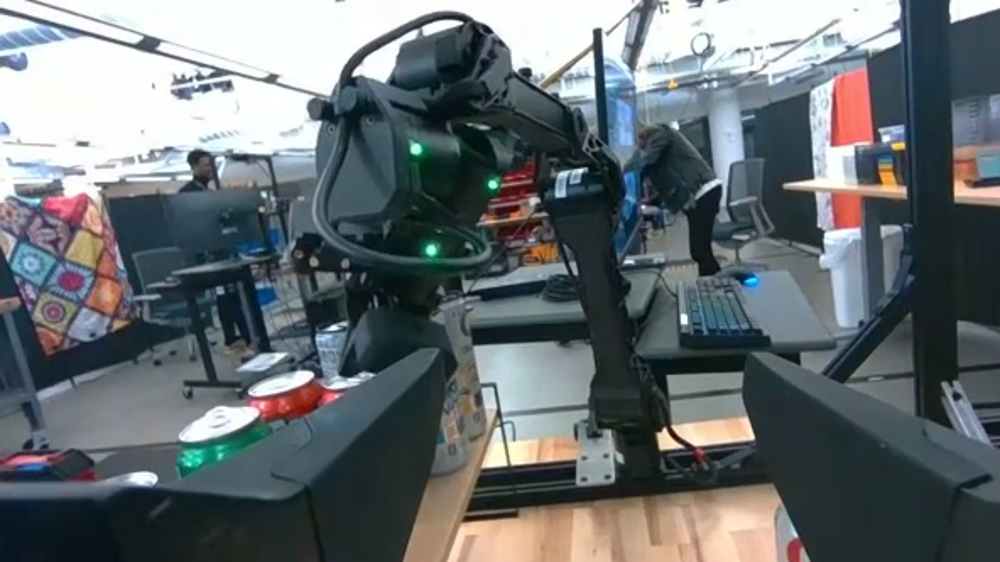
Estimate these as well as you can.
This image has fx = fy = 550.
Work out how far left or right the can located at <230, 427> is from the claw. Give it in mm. 237 mm left
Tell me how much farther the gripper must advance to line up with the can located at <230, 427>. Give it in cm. 23.2 cm
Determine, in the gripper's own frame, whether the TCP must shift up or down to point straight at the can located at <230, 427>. down
